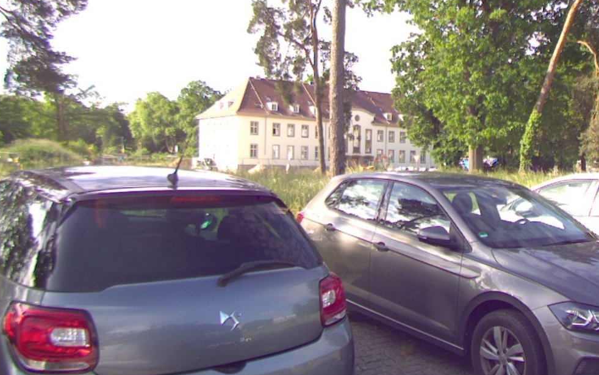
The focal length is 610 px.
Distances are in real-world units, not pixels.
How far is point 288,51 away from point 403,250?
4972 centimetres

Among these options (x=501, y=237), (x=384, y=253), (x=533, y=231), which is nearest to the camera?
(x=501, y=237)

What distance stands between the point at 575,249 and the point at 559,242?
237mm

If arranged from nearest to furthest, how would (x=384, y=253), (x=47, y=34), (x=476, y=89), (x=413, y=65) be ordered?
(x=384, y=253), (x=476, y=89), (x=47, y=34), (x=413, y=65)

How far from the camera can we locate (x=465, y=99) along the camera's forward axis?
39.7 meters

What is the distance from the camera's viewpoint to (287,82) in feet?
177

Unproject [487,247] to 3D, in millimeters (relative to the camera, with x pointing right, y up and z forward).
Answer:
(1338, -414, 4164)

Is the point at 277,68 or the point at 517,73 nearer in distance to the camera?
the point at 517,73

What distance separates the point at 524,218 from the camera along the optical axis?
493cm

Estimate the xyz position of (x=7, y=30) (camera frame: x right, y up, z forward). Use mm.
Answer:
(-19380, 10261, 44355)

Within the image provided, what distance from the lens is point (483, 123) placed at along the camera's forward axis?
134 ft

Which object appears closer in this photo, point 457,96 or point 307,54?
point 457,96

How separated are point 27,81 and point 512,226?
42478 mm

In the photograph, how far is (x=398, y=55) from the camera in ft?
234

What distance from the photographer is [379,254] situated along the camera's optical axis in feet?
16.8

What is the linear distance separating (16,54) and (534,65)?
115ft

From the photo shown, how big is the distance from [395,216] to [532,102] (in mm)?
38660

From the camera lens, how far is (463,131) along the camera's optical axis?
147 feet

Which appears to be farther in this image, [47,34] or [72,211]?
[47,34]

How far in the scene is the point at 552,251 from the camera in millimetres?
4048

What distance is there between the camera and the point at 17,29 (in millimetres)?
43582

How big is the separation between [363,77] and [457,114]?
1404 cm

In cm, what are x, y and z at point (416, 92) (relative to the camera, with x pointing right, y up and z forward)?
(1370, 1060, 6890)
